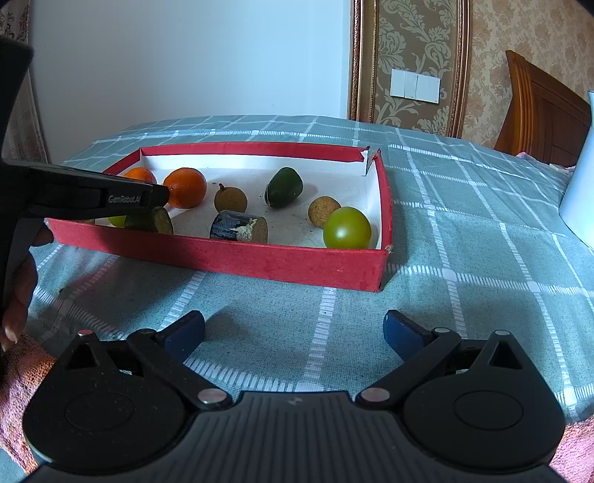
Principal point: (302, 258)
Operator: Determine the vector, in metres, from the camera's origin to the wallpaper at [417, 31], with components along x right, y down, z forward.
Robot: (0.364, -0.643, 0.576)
